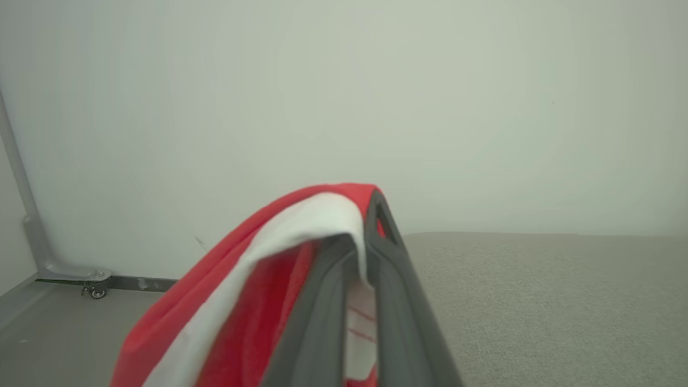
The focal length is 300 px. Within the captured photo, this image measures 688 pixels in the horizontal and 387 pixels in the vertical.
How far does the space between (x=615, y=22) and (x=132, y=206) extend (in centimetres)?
124.4

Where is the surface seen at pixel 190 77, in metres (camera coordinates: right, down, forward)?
(-0.360, -0.273, 0.714)

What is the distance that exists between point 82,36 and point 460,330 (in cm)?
99.3

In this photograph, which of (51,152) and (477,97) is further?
(51,152)

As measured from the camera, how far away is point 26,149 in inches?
31.26

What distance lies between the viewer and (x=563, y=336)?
0.312 meters

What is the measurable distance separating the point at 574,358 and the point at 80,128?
1103mm

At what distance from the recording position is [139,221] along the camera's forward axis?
848 mm

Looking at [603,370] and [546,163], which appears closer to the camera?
[603,370]

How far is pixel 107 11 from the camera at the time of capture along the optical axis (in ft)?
2.211

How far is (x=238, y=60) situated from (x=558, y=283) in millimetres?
752

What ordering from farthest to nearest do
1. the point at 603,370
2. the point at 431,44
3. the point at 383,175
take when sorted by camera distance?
the point at 383,175, the point at 431,44, the point at 603,370

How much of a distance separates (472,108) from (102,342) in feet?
3.564

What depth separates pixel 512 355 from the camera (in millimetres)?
295

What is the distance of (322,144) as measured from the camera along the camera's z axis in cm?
74.2

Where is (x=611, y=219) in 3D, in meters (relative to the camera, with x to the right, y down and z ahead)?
(0.709, 0.067, 0.748)

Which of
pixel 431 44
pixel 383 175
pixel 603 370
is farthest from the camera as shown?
pixel 383 175

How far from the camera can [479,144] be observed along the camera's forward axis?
0.709 metres

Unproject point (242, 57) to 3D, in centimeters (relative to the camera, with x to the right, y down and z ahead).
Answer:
(-22.8, -30.6, 69.1)

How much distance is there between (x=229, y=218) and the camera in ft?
2.711

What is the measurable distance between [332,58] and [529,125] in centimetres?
47.4

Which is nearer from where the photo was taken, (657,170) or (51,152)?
(657,170)

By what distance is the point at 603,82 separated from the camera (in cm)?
63.6
